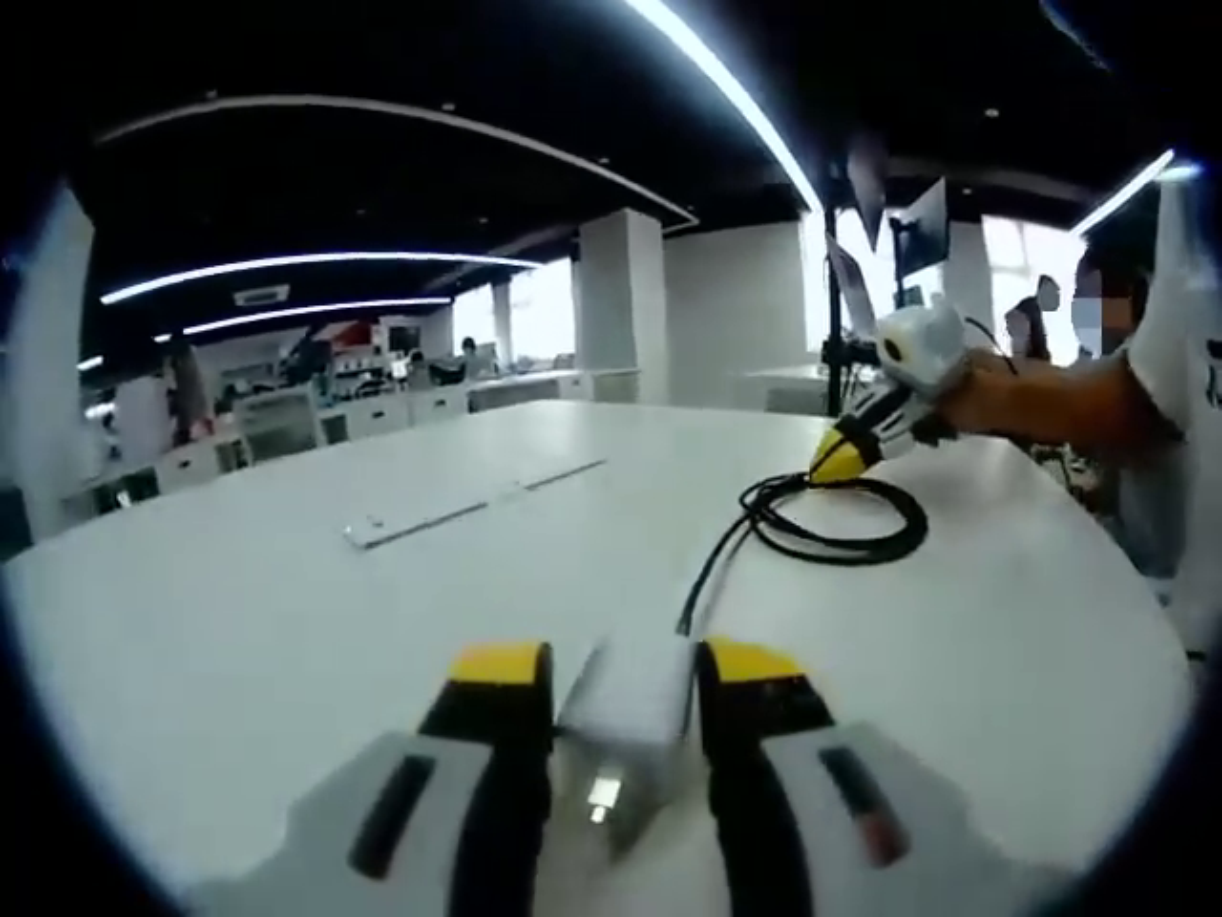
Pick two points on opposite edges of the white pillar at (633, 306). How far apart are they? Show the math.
Real span ≈ 105.6 cm
Edge pixels: (577, 306), (665, 306)
Apparent span = 665 − 577 = 88 px
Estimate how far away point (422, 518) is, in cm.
32.5
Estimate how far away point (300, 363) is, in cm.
433.8
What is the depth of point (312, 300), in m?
4.451
